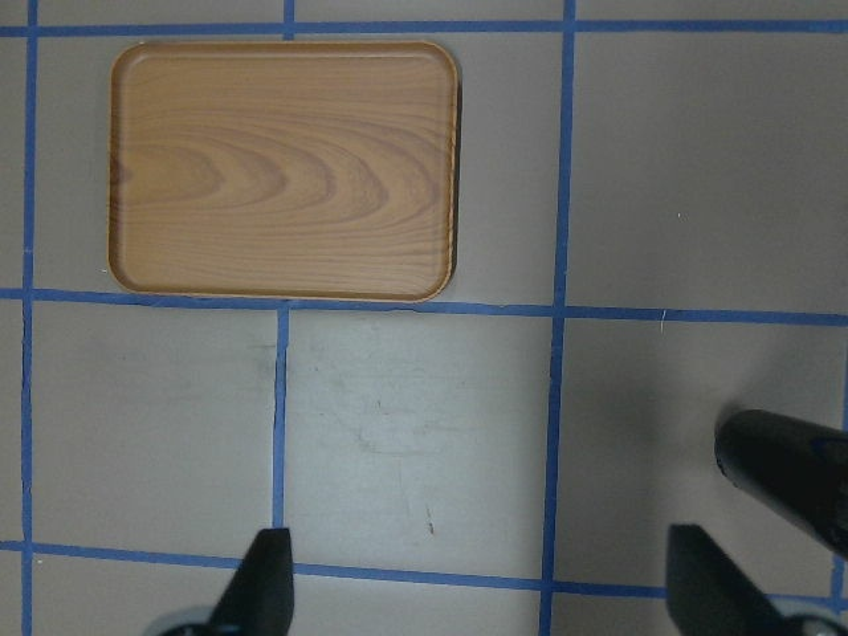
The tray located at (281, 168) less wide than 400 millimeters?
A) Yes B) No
A) Yes
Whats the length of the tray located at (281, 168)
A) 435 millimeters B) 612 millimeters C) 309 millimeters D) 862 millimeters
C) 309 millimeters
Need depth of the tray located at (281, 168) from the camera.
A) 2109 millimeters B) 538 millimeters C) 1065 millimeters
B) 538 millimeters
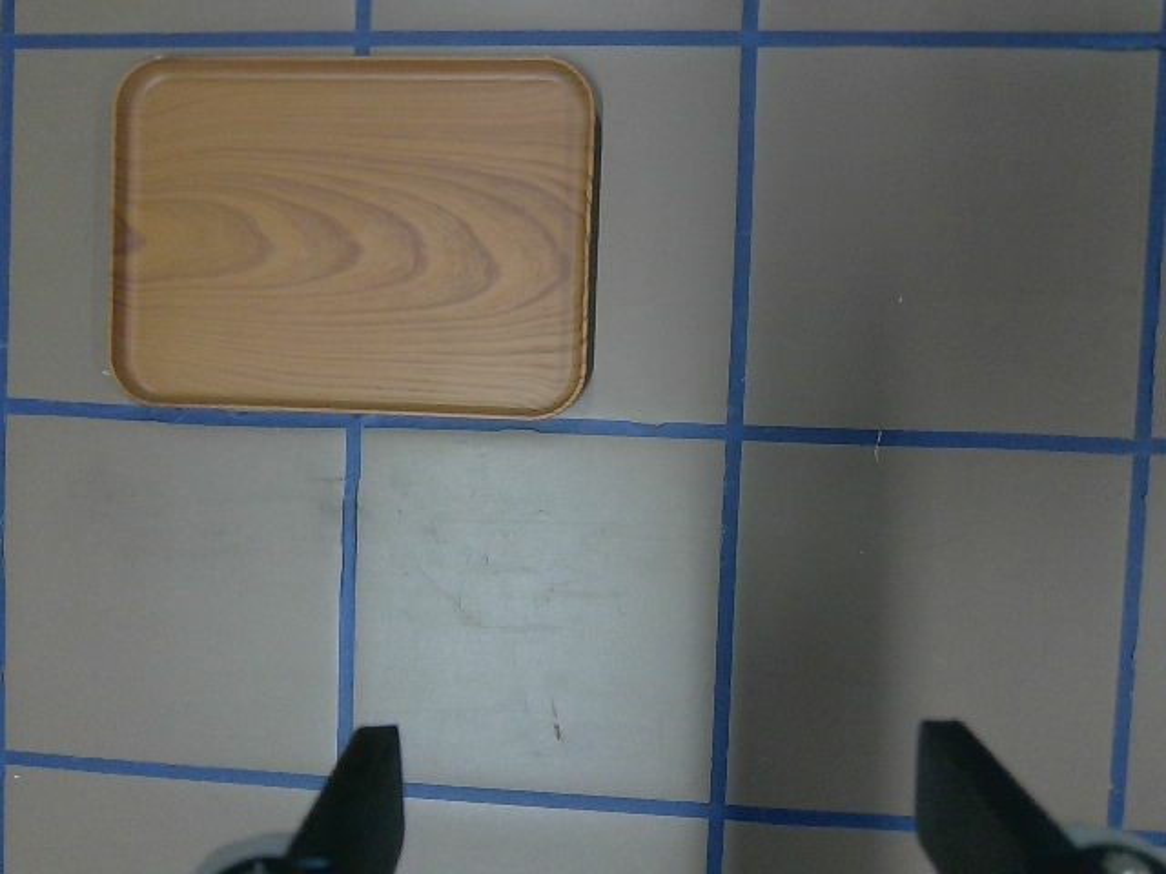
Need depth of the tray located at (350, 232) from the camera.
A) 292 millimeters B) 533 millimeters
B) 533 millimeters
